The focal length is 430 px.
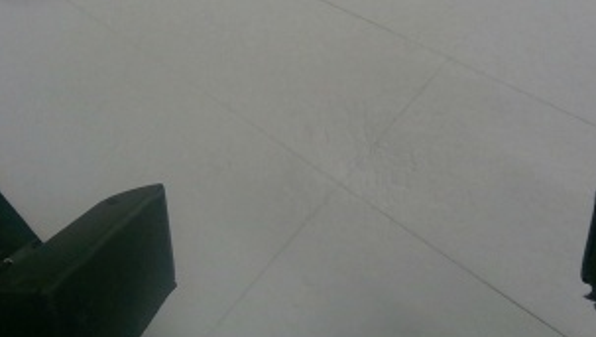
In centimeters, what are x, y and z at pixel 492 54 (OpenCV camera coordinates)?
(10.3, -6.0, 21.7)

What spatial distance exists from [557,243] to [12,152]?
28.1 centimetres

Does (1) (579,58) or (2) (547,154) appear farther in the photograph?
(1) (579,58)

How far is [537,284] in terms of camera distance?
0.158 metres

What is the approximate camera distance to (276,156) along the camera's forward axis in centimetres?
21.5

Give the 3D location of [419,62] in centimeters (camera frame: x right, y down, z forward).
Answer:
(6.6, -5.7, 22.4)

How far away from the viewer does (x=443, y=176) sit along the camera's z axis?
190 mm

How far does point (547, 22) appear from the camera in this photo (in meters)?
0.219

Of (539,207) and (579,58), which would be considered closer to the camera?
(539,207)

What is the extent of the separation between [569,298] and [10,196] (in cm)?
26.9

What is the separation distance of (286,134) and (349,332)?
0.331 ft

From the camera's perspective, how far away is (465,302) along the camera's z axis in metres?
0.161

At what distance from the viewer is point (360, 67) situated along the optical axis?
231mm

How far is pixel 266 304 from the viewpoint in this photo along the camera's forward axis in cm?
18.0

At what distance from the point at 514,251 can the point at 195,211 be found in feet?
0.471

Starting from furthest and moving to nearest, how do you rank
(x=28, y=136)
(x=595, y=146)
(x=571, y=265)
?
(x=28, y=136), (x=595, y=146), (x=571, y=265)

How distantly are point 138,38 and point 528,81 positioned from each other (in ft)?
0.760

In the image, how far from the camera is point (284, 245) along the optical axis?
19.1 centimetres

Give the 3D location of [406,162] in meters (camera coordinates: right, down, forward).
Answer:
(0.051, -0.003, 0.197)

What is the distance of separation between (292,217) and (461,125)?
0.092m

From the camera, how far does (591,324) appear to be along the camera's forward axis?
0.147 metres

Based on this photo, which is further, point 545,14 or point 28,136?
point 28,136

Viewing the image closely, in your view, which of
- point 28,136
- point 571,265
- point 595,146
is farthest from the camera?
point 28,136
